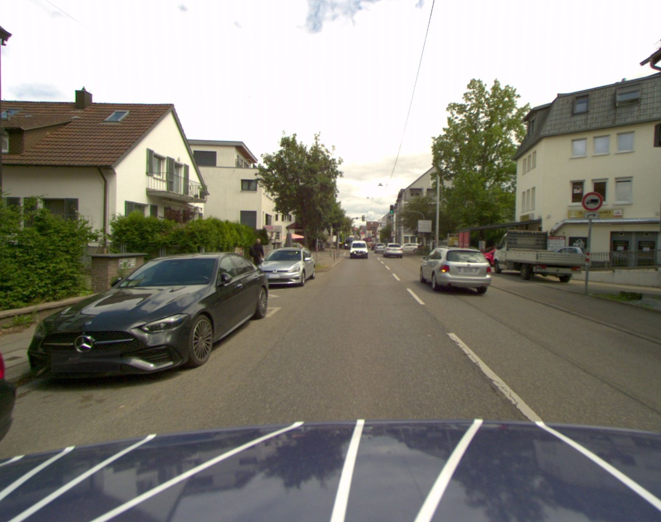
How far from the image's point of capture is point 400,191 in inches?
2906

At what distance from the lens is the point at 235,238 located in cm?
1637

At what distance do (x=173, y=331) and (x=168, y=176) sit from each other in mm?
17823

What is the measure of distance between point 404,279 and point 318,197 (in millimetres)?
6642

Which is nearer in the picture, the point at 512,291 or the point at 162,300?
the point at 162,300

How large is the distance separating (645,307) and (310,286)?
35.8 ft

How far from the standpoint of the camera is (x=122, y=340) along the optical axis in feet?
13.1

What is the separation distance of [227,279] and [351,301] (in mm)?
4465

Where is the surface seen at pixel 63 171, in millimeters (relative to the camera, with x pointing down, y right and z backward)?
(-3949, -11610, -16263)

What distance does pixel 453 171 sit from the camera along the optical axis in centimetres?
4014

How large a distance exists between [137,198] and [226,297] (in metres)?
14.5

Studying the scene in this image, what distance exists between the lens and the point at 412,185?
63.9 m

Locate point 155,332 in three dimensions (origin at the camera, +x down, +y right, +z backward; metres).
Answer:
(0.79, -1.94, -4.15)

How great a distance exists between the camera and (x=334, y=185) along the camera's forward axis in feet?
64.3

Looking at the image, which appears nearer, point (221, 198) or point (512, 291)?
point (512, 291)

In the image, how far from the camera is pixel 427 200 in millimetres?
43088

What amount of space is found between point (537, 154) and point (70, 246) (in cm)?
2860

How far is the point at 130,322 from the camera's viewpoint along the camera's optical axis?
4.30m

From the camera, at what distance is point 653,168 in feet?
62.1

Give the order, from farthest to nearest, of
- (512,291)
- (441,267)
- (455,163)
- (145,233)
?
(455,163) > (145,233) > (512,291) > (441,267)

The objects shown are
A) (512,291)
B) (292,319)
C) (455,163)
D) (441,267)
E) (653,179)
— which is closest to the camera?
(292,319)

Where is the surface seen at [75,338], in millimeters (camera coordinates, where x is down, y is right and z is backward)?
(812, -2682, -4015)

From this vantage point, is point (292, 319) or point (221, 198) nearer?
point (292, 319)
